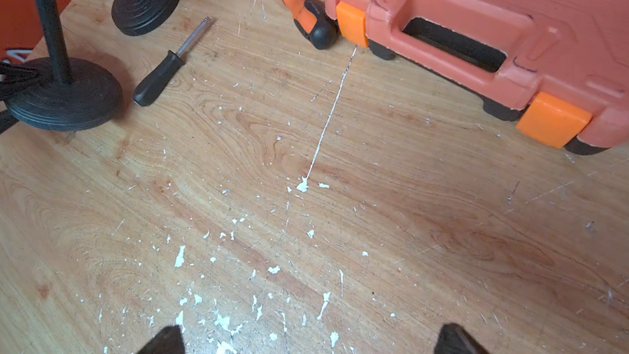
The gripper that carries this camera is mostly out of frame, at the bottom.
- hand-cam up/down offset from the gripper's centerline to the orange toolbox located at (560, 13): Up by 89 mm.
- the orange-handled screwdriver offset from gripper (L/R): Left by 1 mm.
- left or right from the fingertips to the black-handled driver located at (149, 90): Left.
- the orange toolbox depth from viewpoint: 214 mm.
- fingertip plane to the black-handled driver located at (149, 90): 316 mm.
